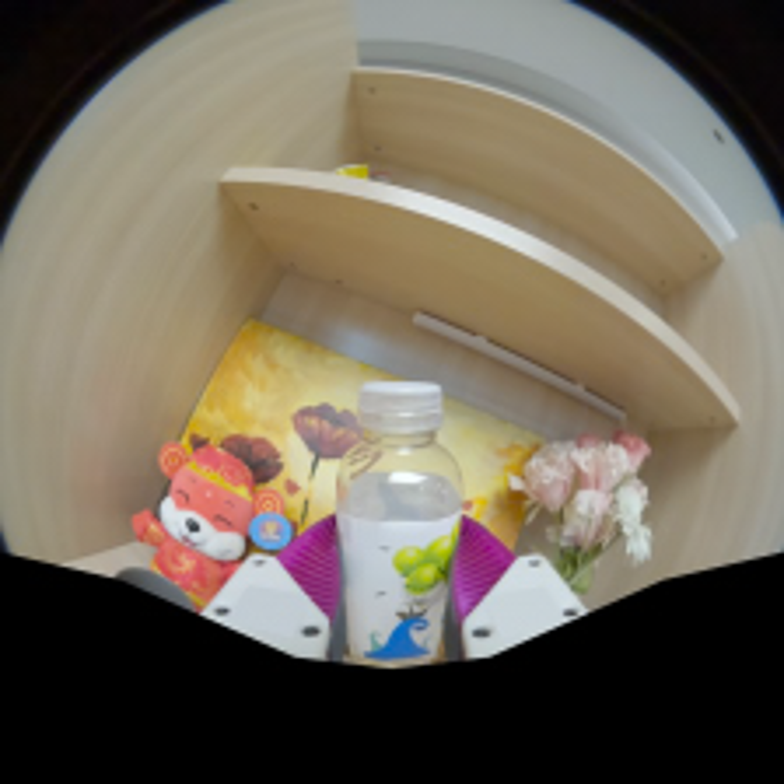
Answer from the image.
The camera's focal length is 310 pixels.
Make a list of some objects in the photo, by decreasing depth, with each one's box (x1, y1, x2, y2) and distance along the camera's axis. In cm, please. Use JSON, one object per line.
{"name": "yellow floral painting", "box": [182, 322, 542, 546], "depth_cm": 40.7}
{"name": "red bear figurine", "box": [133, 438, 284, 612], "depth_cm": 26.1}
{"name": "pink flower bouquet", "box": [511, 430, 651, 595], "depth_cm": 25.1}

